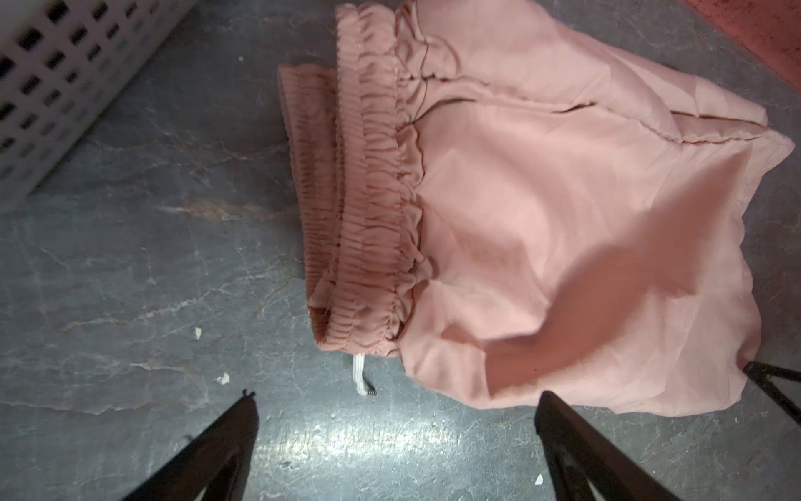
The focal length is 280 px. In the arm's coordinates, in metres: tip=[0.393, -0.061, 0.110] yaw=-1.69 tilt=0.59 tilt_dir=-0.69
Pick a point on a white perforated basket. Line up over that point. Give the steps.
White perforated basket: at (76, 47)
Spot straight below the gripper: (343, 334)
Gap right in the image ≈ -0.100 m
Gap up in the image ≈ 0.114 m
Image right, in the arm's axes = (cos(yaw), sin(yaw)) = (cos(-1.69), sin(-1.69)) = (-0.119, -0.993)
Image up, in the arm's axes = (-sin(yaw), cos(yaw)) = (0.993, -0.119)
Move = gap right × image right + gap up × image up = -0.100 × (-0.119, -0.993) + 0.114 × (0.993, -0.119) = (0.125, 0.086) m
New position = tip + move = (0.393, -0.061) + (0.125, 0.086) = (0.518, 0.025) m
Distance to move = √(0.125² + 0.086²) = 0.152 m
Already lined up (within 0.02 m)? 0.152 ≥ 0.02, so no
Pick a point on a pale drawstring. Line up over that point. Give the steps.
Pale drawstring: at (365, 390)
Spot straight below the gripper: (343, 334)
Gap right in the image ≈ 0.016 m
Gap up in the image ≈ -0.037 m
Image right, in the arm's axes = (cos(yaw), sin(yaw)) = (cos(-1.69), sin(-1.69)) = (-0.119, -0.993)
Image up, in the arm's axes = (-sin(yaw), cos(yaw)) = (0.993, -0.119)
Move = gap right × image right + gap up × image up = 0.016 × (-0.119, -0.993) + (-0.037) × (0.993, -0.119) = (-0.039, -0.011) m
New position = tip + move = (0.393, -0.061) + (-0.039, -0.011) = (0.354, -0.072) m
Distance to move = √((-0.039)² + (-0.011)²) = 0.041 m
Already lined up (within 0.02 m)? 0.041 ≥ 0.02, so no
